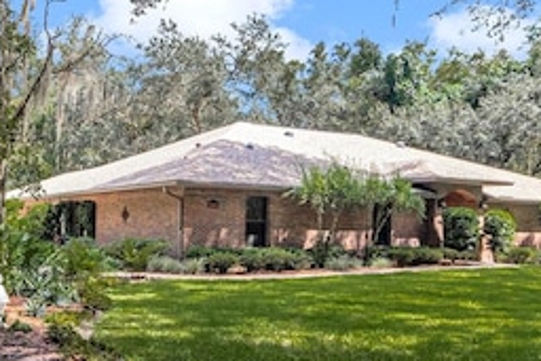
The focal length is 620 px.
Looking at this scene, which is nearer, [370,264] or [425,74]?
[370,264]

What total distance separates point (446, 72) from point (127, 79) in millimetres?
21360

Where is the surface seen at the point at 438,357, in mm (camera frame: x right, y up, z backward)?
(1605, -1789, -6680)

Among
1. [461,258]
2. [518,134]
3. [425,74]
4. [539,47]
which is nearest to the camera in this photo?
[539,47]

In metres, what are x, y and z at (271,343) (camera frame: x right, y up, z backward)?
(-0.03, -1.80, -6.96)

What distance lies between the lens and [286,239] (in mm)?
19597

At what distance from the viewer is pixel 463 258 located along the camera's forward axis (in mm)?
22158

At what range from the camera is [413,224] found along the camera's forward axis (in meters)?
22.6

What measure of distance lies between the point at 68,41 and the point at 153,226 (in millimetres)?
6840

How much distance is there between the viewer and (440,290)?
13.2 m

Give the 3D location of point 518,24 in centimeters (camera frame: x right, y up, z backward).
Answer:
(358, 234, -1048)

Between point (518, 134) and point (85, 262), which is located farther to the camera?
point (518, 134)

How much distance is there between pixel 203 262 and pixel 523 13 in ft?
31.1

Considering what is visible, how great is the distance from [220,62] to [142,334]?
99.6 feet

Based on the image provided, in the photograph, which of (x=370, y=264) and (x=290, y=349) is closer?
(x=290, y=349)

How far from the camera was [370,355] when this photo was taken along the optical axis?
6600 millimetres

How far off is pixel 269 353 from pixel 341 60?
36.1 meters

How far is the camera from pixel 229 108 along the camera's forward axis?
37.5m

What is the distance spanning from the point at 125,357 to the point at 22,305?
327 centimetres

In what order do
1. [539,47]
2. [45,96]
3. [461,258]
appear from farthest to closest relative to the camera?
[461,258] > [539,47] > [45,96]

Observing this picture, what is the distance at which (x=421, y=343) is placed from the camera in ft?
24.4

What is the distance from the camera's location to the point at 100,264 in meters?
9.44

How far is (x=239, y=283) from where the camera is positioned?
550 inches
